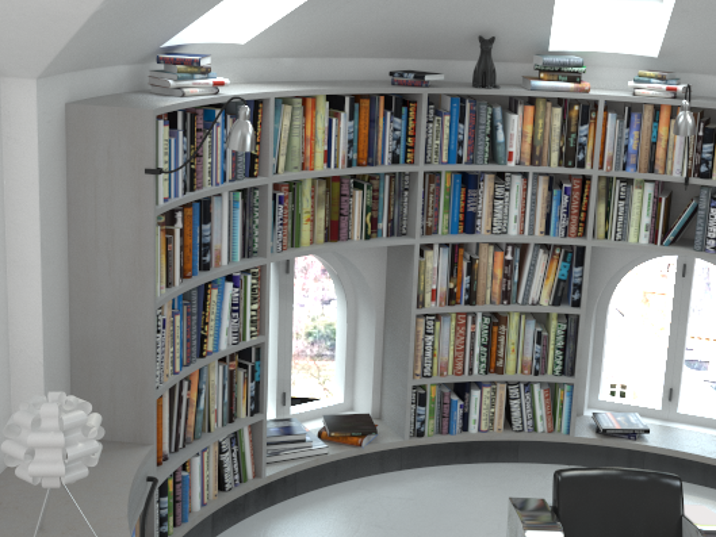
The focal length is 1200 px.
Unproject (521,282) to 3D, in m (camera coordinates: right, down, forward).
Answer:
(0.88, 0.07, 6.43)

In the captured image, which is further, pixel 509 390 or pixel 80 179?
pixel 509 390

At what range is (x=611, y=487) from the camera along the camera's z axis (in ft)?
15.5

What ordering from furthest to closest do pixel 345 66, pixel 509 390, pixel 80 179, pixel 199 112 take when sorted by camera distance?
pixel 509 390, pixel 345 66, pixel 199 112, pixel 80 179

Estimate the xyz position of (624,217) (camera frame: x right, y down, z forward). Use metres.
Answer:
(1.42, -0.27, 6.30)

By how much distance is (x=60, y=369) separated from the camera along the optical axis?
189 inches

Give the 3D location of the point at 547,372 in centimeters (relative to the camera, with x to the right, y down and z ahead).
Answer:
(104, 57, 654)

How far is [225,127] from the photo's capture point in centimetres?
532

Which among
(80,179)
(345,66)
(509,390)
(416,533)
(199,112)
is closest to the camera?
(80,179)

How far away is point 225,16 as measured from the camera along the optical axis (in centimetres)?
543

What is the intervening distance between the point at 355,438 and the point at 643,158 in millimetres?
2099

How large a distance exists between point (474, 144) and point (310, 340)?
21.1m

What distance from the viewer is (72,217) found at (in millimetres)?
4763

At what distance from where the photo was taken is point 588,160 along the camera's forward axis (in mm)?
6226

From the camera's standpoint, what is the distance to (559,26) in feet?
20.5

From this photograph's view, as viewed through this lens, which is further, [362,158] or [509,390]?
[509,390]

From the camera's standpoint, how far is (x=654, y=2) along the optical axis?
615 centimetres

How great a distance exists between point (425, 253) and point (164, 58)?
1.82 meters

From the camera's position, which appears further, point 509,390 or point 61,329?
point 509,390

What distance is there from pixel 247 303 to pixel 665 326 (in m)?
26.4

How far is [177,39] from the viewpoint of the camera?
519 centimetres

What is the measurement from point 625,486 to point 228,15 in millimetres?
2694

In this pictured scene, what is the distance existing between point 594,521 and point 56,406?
6.95ft
